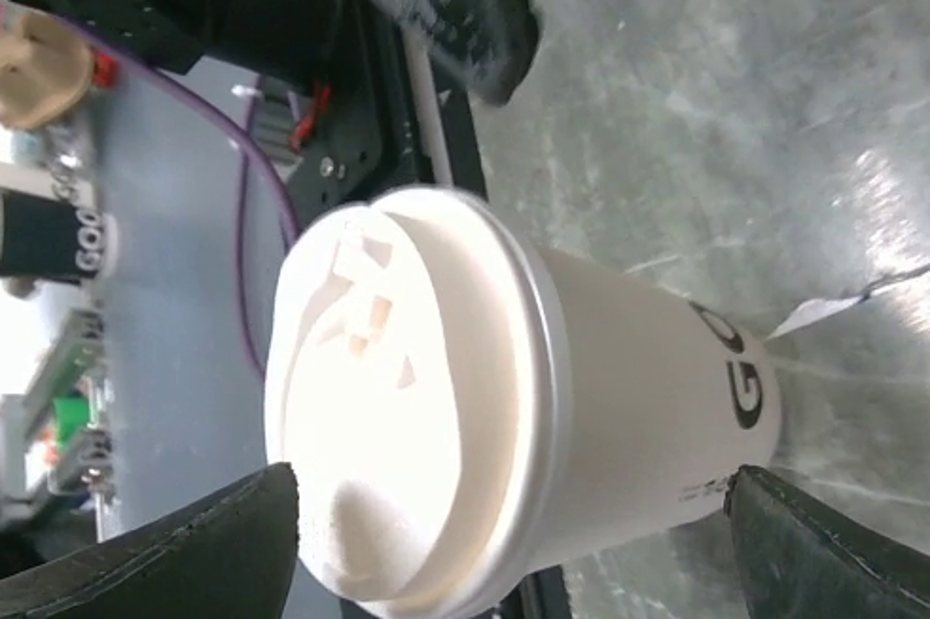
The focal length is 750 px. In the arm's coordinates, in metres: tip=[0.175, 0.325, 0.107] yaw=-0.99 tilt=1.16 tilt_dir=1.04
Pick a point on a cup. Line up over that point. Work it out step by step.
Cup: pixel (527, 423)
Spot straight below the gripper: (514, 481)
Offset right in the picture ~ 0.022 m
Offset up in the picture ~ 0.010 m
Picture right, in the arm's axes = (cos(yaw), sin(yaw)) = (cos(-0.99), sin(-0.99)) = (0.549, -0.836)
Picture up, in the arm's axes = (-sin(yaw), cos(yaw)) = (0.836, 0.549)
Move = offset right * picture right + offset up * picture up = 0.022 * (0.549, -0.836) + 0.010 * (0.836, 0.549) = (0.020, -0.013) m
Target = tip + move = (0.175, 0.325) + (0.020, -0.013) = (0.195, 0.312) m
Length of the move = sqrt(0.020**2 + (-0.013)**2) = 0.024 m
Lined up before the move (within 0.02 m)? 0.024 >= 0.02, so no
